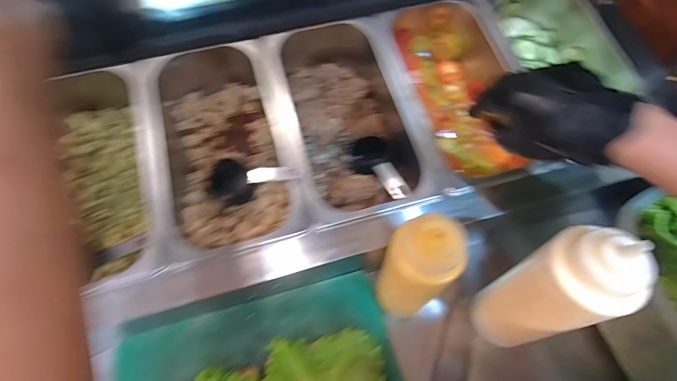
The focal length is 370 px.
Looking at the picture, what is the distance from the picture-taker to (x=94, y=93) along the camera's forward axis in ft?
1.809

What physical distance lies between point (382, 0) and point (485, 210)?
1.401 ft

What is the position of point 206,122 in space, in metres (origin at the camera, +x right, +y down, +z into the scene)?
(-0.202, -0.105, 0.561)

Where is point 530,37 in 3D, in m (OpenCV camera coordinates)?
(0.344, -0.274, 0.656)

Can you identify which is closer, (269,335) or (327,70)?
(269,335)

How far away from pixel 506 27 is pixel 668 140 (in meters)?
0.503

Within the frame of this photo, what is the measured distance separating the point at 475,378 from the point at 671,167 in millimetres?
321

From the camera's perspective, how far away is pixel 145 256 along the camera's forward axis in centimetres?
42.7

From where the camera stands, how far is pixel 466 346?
468 mm

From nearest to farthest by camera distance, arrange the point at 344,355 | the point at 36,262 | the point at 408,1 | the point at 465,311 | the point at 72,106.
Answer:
the point at 36,262 → the point at 344,355 → the point at 465,311 → the point at 72,106 → the point at 408,1

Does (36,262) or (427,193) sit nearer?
(36,262)

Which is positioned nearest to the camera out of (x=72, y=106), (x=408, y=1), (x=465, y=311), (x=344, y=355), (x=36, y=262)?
(x=36, y=262)

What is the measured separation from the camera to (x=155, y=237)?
1.430ft

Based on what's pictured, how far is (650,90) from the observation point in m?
0.543

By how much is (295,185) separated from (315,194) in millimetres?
29

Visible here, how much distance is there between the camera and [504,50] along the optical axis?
581mm

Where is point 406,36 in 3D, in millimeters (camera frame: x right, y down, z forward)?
(122, -275, 657)

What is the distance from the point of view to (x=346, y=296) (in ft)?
1.596

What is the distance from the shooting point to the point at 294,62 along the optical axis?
0.609 metres

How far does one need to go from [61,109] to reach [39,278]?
1.766 feet

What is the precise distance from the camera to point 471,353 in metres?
0.464

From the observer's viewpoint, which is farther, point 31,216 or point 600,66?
point 600,66

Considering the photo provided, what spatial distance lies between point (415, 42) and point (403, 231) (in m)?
0.443
